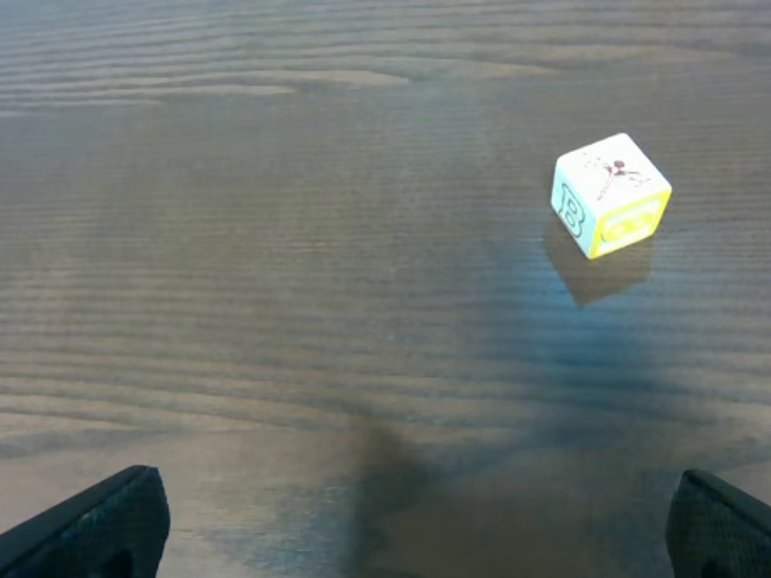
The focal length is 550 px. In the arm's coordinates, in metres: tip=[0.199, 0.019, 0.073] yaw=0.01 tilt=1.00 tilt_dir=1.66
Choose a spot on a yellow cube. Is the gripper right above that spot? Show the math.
Yellow cube: at (609, 199)
Going straight down, the gripper lands at: (441, 556)
Error right in the image ≈ 0.064 m
Error up in the image ≈ 0.111 m
Image right, in the arm's axes = (cos(yaw), sin(yaw)) = (cos(0.01), sin(0.01)) = (1.000, 0.010)
Image up, in the arm's axes = (-sin(yaw), cos(yaw)) = (-0.010, 1.000)
Move = error right × image right + error up × image up = 0.064 × (1.000, 0.010) + 0.111 × (-0.010, 1.000) = (0.063, 0.112) m
Target = tip + move = (0.199, 0.019) + (0.063, 0.112) = (0.262, 0.131) m
Length of the move = √(0.063² + 0.112²) = 0.129 m
Lined up (within 0.02 m)? 0.129 ≥ 0.02, so no
